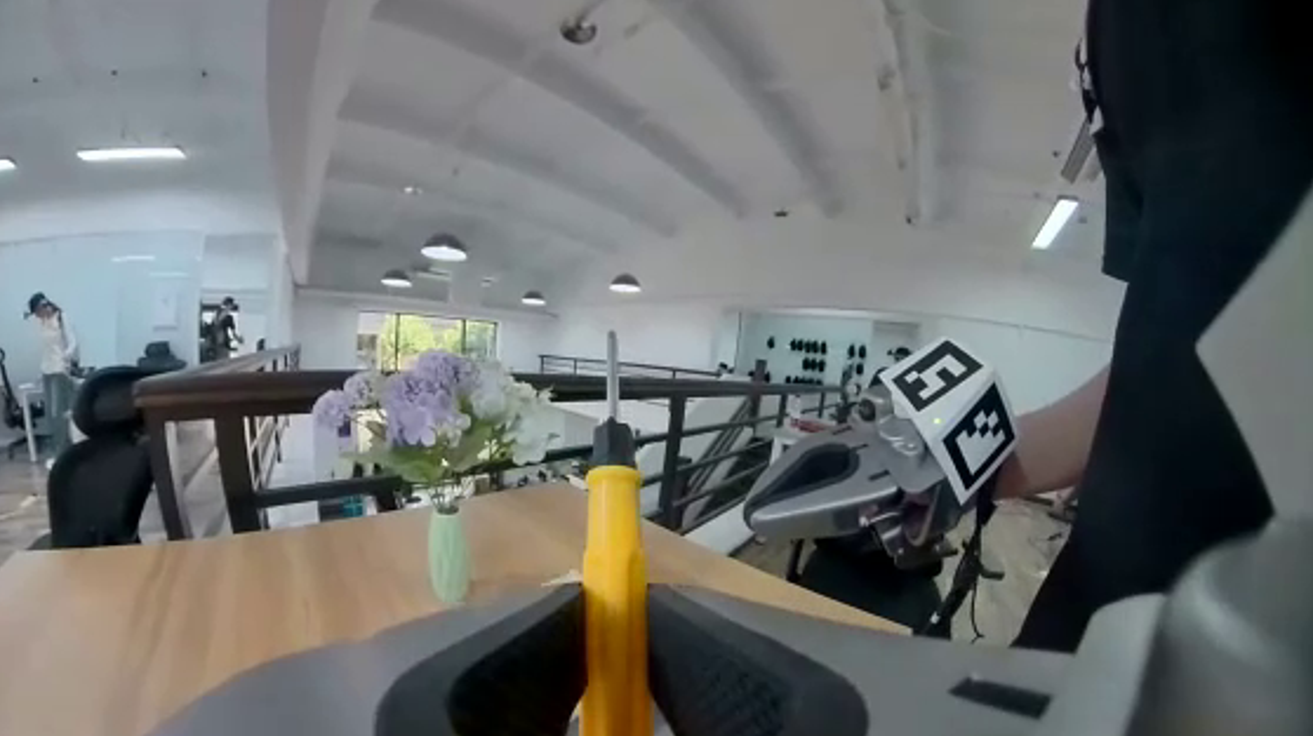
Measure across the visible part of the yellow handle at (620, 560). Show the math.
Real size ≈ 2.1 cm
Opposite edges: (584, 560), (645, 560)
Size in the image = 645 - 584 = 61 px
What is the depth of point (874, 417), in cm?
22.8
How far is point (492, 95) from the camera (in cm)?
260.5
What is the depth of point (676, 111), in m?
2.939
